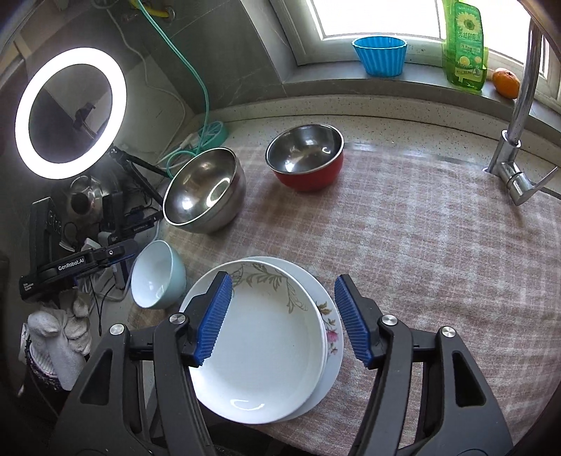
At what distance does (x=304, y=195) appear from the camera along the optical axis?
0.312 metres

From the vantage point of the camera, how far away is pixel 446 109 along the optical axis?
0.280 meters

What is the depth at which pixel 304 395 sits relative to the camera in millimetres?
142

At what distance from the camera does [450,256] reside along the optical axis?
194 mm

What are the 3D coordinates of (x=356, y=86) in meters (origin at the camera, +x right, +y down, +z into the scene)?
(0.152, -0.274, 0.357)

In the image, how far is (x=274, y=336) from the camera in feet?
0.689

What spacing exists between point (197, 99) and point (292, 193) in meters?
0.494

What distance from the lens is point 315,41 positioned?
38.5cm

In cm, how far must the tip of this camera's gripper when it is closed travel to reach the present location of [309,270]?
13.4

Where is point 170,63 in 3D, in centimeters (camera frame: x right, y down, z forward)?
(-31.7, -45.2, 43.3)

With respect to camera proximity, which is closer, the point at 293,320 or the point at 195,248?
the point at 293,320

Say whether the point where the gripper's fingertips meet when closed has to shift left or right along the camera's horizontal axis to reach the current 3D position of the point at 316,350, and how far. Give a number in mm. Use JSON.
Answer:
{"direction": "right", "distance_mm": 29}

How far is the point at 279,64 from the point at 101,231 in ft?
1.893

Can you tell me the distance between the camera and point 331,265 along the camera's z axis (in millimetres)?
249

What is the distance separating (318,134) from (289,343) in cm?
28.3

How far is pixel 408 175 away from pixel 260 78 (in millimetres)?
391

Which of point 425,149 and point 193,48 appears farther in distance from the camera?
point 193,48

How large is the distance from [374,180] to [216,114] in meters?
0.516

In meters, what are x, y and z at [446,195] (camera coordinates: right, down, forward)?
(0.224, -0.036, 0.230)

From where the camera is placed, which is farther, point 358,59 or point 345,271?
point 358,59

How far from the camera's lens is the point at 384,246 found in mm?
233

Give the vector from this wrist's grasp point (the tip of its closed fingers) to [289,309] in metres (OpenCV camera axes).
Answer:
(0.007, 0.053, 0.080)

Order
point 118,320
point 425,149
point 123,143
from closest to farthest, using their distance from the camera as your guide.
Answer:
1. point 425,149
2. point 118,320
3. point 123,143

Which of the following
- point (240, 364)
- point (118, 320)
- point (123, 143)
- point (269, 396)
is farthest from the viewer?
point (123, 143)

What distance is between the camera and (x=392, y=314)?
19.5 cm

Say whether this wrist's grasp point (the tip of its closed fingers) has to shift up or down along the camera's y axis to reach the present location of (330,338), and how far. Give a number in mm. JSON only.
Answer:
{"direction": "down", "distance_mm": 78}

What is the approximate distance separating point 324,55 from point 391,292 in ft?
1.725
